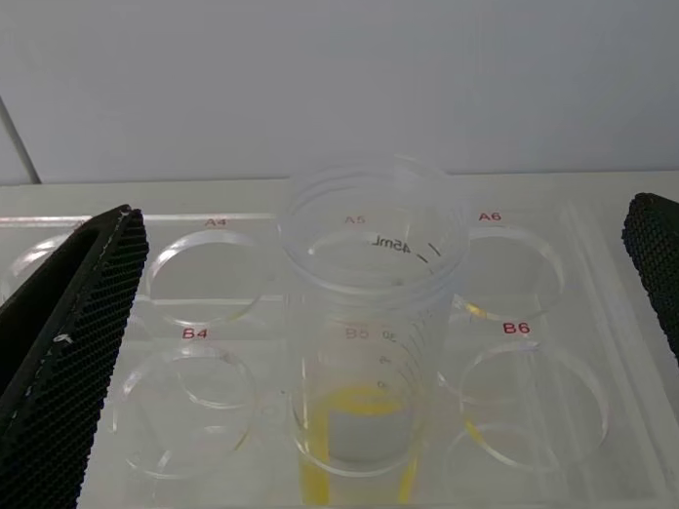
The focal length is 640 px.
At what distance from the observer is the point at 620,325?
0.231 m

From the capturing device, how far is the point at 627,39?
0.244 meters

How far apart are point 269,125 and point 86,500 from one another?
15.9 centimetres

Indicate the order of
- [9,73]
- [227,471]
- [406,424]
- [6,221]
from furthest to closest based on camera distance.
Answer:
[6,221], [9,73], [227,471], [406,424]

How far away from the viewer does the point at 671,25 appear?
0.240m

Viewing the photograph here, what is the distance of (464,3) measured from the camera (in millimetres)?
232

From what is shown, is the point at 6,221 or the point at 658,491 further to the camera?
the point at 6,221

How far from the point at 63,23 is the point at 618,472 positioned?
0.804ft

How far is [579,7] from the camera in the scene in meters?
0.234

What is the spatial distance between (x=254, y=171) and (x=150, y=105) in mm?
53

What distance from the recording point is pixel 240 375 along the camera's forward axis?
0.206m

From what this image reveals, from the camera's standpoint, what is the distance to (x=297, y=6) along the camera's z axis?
23.1cm

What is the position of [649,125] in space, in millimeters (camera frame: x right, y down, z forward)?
(134, -56, 275)

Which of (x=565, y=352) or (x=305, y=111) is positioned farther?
(x=305, y=111)

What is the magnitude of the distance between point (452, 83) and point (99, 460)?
189 mm

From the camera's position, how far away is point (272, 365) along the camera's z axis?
0.689 ft

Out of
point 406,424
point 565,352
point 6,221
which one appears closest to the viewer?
point 406,424

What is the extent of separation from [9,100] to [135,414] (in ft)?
0.482

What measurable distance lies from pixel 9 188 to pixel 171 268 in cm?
10.4

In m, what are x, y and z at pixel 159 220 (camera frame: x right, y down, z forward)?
(-0.077, -0.014, 0.270)

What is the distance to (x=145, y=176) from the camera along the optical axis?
0.288 meters

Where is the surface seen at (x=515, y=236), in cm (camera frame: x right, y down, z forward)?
(7.2, -0.8, 26.3)

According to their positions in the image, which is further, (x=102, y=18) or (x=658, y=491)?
(x=102, y=18)
